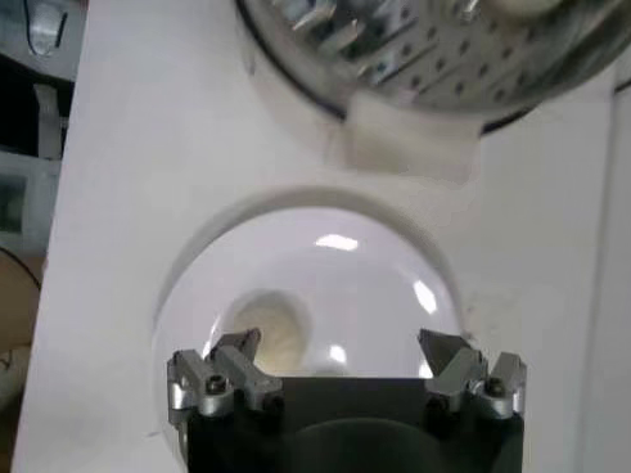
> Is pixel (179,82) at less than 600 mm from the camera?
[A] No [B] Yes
[B]
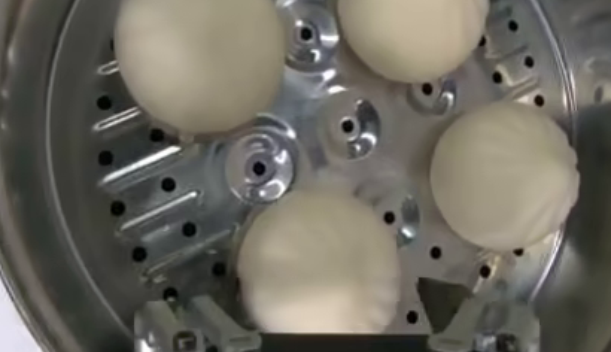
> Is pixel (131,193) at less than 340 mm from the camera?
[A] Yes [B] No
[A]
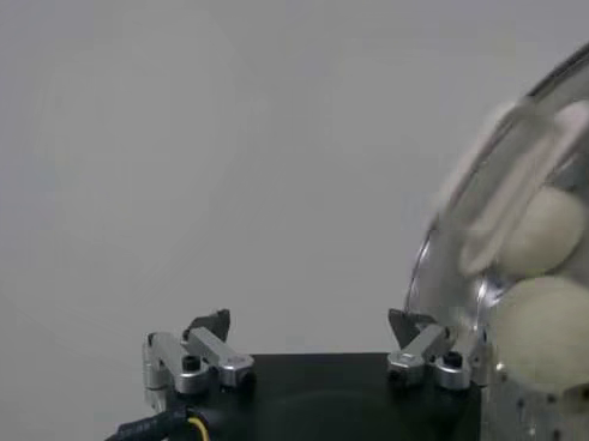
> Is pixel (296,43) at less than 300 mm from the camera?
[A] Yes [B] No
[B]
